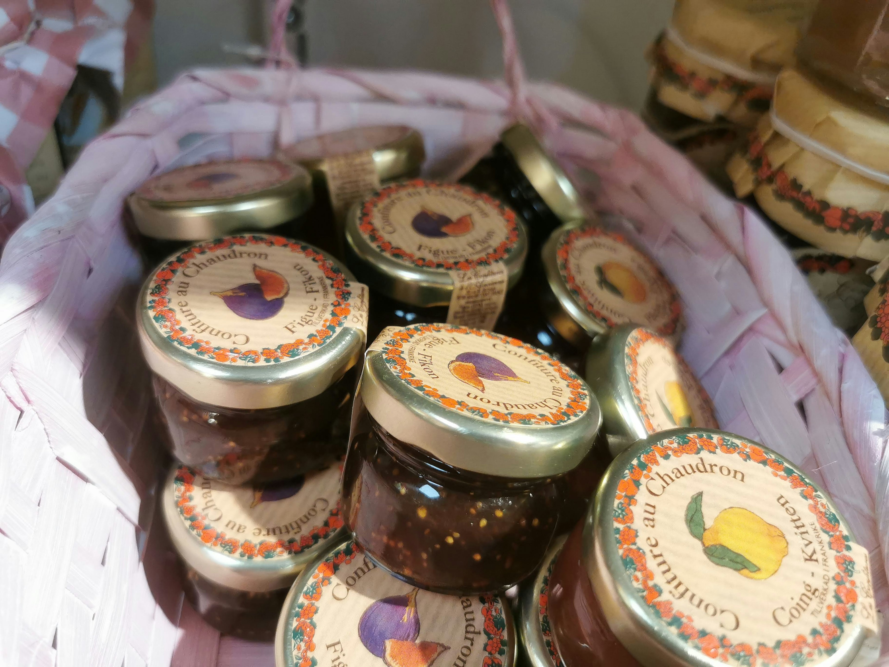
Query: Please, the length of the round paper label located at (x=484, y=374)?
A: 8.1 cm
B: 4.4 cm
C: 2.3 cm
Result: B
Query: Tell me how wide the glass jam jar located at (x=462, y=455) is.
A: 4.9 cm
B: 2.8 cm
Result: A
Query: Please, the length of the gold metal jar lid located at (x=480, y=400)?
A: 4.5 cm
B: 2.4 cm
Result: A
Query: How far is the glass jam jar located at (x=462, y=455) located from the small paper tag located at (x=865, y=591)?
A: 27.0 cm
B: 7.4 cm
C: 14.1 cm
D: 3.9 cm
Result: B
